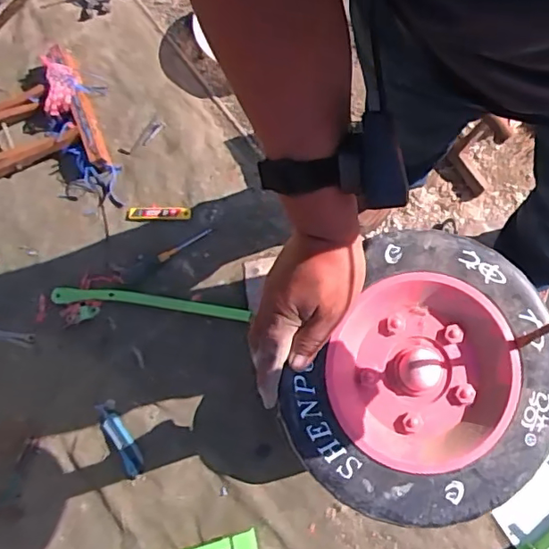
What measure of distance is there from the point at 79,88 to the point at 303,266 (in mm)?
1074

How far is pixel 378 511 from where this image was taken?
1.387 ft

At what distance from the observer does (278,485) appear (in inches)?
44.01

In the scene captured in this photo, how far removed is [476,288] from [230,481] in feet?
2.69

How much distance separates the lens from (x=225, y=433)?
116.7 cm

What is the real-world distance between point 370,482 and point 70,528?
955 mm

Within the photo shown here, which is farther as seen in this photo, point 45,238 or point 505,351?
point 45,238

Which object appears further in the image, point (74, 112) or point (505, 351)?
point (74, 112)

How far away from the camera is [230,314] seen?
1215mm

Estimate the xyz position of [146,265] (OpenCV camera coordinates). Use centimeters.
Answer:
(-25.8, -2.2, 123.8)

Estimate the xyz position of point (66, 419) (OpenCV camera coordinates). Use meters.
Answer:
(-0.400, 0.288, 1.206)

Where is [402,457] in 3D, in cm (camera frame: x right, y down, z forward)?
(10.6, 14.8, 43.3)

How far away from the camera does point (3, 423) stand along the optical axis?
1.26 metres

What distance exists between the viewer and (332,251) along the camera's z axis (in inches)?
15.99

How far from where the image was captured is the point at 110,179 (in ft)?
4.19

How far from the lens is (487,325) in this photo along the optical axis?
1.483 ft

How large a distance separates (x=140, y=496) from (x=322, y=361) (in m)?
0.83

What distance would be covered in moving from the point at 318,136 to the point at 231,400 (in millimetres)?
910

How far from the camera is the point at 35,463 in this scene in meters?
1.25

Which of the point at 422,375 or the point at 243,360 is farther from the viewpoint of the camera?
the point at 243,360

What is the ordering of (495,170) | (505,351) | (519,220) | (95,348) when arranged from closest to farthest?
(505,351)
(519,220)
(495,170)
(95,348)

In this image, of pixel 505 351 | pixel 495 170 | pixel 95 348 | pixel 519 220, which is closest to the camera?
pixel 505 351

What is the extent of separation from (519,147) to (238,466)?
90.5 cm
